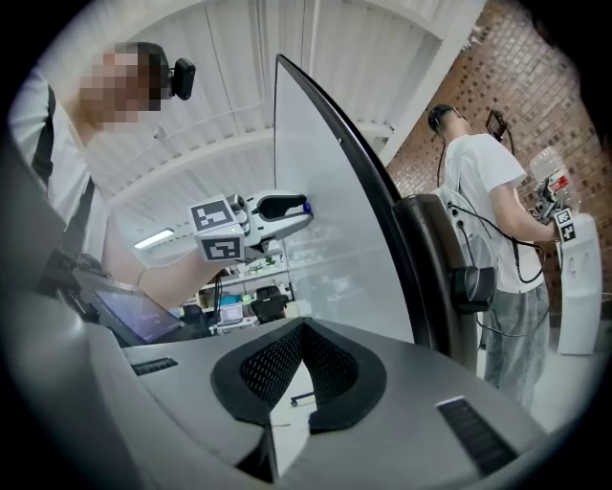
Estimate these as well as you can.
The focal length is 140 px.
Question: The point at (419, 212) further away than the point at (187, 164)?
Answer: No.

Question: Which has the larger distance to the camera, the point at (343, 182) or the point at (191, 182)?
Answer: point at (191, 182)

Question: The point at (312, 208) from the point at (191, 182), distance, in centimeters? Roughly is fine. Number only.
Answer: 279

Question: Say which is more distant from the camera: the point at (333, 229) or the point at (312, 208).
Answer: point at (312, 208)

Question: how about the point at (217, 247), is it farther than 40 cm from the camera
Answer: No.

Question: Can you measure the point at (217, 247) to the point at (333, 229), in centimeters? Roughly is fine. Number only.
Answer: 17

